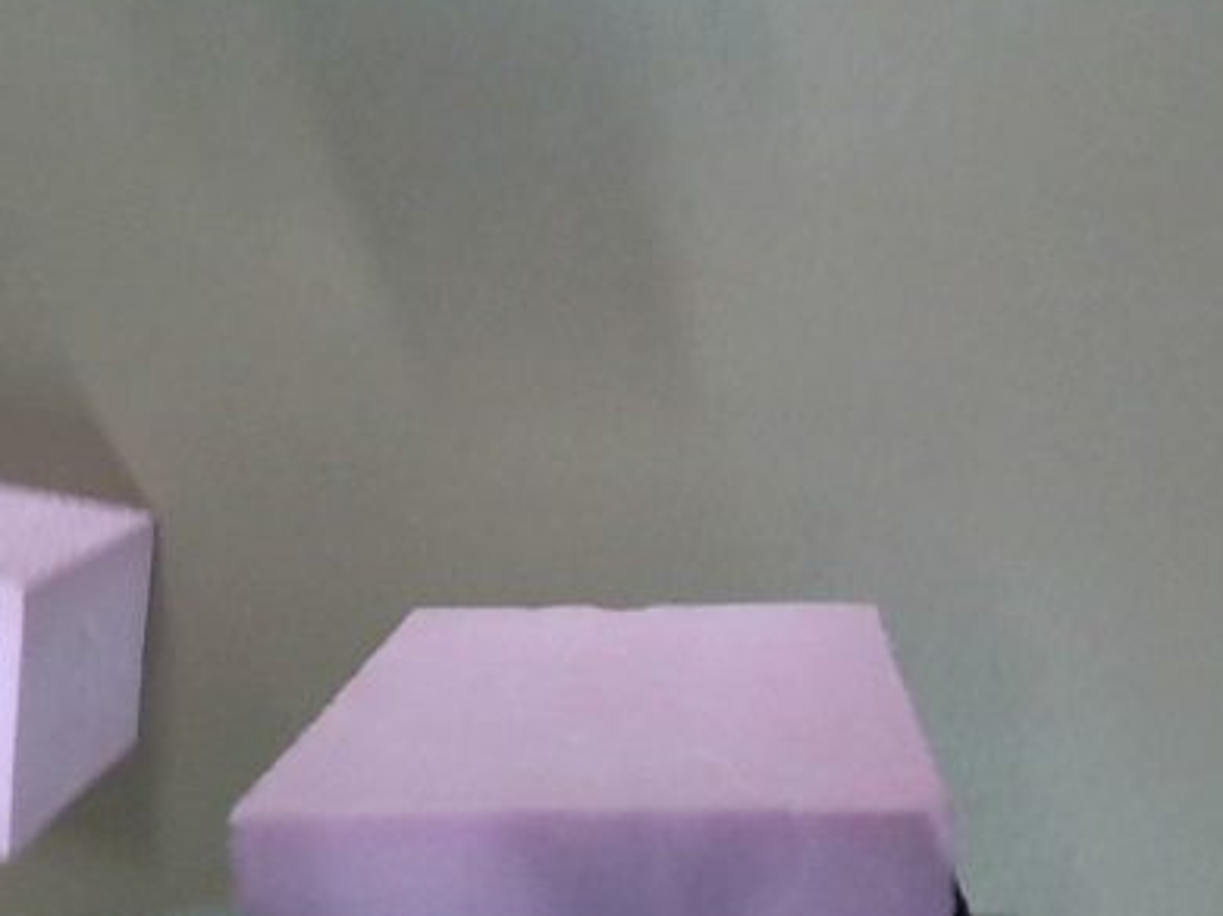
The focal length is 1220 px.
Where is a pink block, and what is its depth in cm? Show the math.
Location: (594, 879)
Endpoints: (239, 884), (951, 884)
Span in the image = 951 - 239 = 712 px
True span ~ 6.5 cm
Depth = focal length * true span / span in the image = 1220 * 6.5 / 712 = 11.1 cm
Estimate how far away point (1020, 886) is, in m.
0.32
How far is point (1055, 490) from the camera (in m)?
0.30
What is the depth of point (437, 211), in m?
0.29
